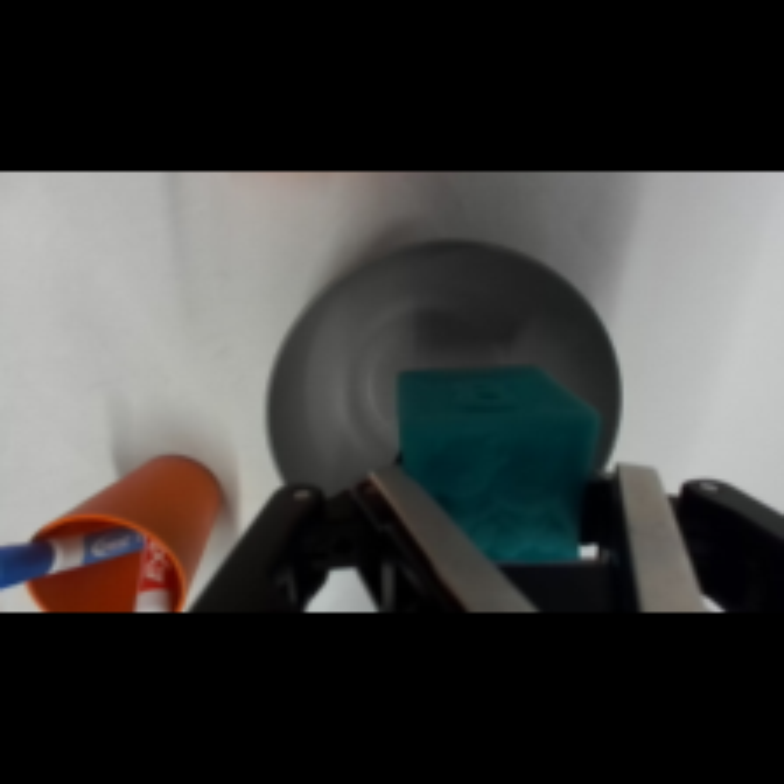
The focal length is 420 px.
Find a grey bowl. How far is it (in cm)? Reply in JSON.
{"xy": [334, 421], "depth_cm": 25.0}
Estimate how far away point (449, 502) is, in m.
0.12
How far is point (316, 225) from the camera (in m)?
0.23
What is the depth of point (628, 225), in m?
0.24
